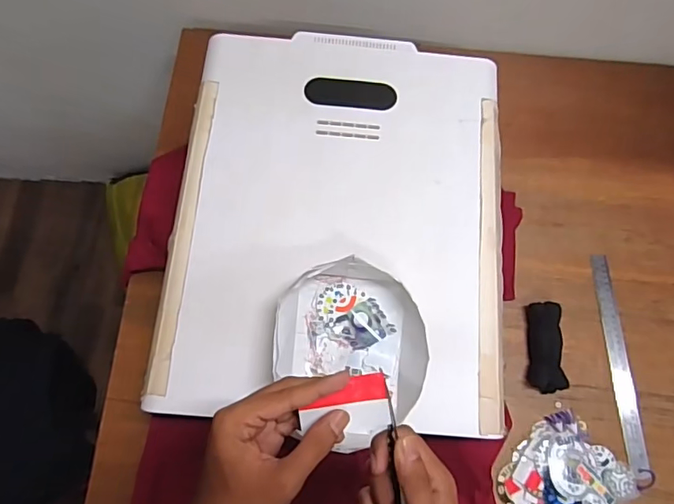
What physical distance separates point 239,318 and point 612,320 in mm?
568

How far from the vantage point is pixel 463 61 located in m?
0.701

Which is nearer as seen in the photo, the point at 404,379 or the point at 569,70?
the point at 404,379

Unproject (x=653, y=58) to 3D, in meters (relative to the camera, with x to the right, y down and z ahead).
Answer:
(0.551, -0.336, 0.871)

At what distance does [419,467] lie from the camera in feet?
1.204

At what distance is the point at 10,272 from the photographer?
1616mm

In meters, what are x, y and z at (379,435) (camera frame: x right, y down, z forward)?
(0.033, 0.143, 0.392)

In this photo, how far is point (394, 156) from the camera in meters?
0.654

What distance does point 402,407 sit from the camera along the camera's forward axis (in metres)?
0.553

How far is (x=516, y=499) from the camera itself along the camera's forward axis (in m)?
0.686

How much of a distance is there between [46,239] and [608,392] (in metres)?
1.623

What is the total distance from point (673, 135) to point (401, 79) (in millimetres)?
534

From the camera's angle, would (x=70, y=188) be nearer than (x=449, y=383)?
No

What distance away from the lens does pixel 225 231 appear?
61.3 cm

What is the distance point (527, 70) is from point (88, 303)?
4.682ft

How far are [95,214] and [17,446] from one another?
83.5 cm

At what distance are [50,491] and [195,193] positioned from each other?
0.837 m

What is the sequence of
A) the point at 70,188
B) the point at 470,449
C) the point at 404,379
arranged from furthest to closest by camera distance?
the point at 70,188 > the point at 470,449 > the point at 404,379

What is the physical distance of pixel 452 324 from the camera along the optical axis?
1.939ft

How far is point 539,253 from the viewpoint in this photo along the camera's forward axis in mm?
801

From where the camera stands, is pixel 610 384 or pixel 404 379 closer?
pixel 404 379

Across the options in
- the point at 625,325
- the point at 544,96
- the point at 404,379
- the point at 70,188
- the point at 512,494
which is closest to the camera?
the point at 404,379

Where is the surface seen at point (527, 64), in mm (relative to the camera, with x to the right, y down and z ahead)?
(341, -337, 899)
